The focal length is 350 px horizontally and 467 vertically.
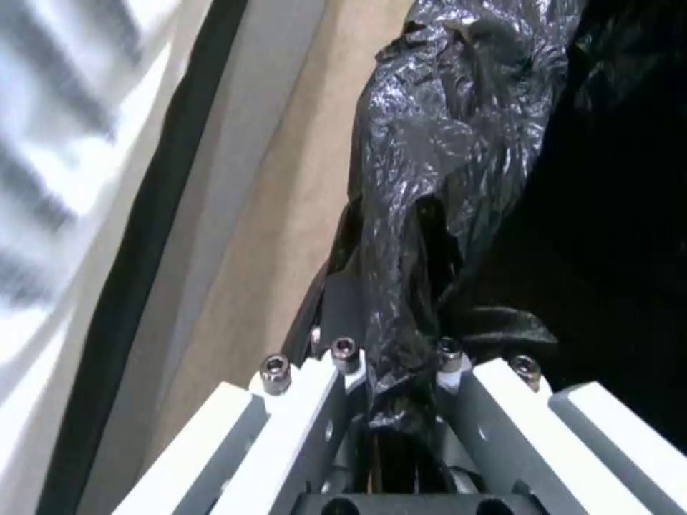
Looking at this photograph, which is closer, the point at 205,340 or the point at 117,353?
the point at 117,353

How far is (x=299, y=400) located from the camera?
8.1 cm

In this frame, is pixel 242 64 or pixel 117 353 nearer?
pixel 117 353

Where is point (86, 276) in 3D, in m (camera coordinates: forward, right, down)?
(0.221, -0.164, 0.008)

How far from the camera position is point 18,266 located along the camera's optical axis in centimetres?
18.0

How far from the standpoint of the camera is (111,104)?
0.224 m

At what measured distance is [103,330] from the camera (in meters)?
0.295

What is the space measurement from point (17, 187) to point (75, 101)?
0.163 ft

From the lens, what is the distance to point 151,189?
327 mm

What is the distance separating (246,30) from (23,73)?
395mm

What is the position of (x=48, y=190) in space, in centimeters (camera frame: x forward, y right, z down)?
(18.9, -16.2, -2.9)

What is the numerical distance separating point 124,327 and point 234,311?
230 millimetres

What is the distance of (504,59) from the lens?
0.395 ft

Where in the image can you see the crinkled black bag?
[422,215]

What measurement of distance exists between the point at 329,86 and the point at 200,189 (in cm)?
30.1

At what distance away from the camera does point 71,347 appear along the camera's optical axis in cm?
22.9

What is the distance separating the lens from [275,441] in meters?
0.071

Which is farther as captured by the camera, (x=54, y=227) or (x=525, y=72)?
(x=54, y=227)
